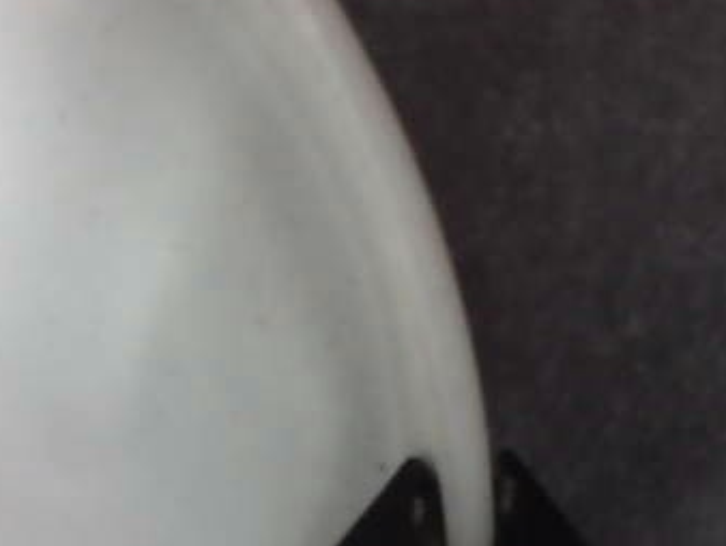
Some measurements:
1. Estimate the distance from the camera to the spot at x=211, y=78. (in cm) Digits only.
13.0
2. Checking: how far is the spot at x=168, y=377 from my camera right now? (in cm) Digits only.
14.6
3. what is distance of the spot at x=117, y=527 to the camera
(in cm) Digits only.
15.6
